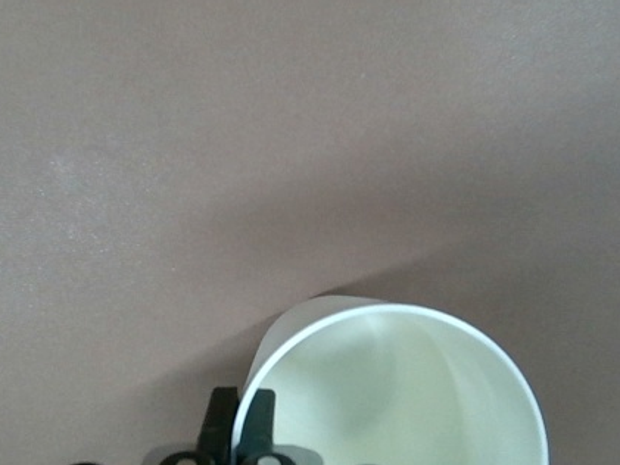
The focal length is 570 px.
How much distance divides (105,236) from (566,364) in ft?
0.611

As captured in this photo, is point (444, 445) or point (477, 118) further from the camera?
point (477, 118)

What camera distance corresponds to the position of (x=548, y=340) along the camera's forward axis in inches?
9.02

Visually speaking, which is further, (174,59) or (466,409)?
(174,59)

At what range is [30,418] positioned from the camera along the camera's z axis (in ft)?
0.695

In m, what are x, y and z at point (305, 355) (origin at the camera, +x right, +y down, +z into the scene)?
(-0.002, 0.045, 0.212)

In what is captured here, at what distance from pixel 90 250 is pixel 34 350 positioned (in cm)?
4.4

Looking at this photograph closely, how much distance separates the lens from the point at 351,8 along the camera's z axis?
21.8 cm

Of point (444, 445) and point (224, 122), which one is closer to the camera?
point (444, 445)

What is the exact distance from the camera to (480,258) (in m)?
0.226

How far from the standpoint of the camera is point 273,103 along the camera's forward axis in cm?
21.7

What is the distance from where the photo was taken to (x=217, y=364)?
0.218 metres

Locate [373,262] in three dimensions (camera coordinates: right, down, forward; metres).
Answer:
(0.024, 0.012, 0.222)

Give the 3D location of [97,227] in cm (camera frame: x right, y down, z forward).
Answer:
(-8.1, -0.2, 21.2)

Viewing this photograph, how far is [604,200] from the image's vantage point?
0.230 metres

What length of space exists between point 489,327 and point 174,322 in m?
0.122

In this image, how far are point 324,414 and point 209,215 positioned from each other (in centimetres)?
8.6

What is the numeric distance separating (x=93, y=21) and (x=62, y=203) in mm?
70

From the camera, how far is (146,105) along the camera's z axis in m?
0.212

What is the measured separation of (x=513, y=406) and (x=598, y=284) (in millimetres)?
104

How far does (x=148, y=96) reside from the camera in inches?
8.36
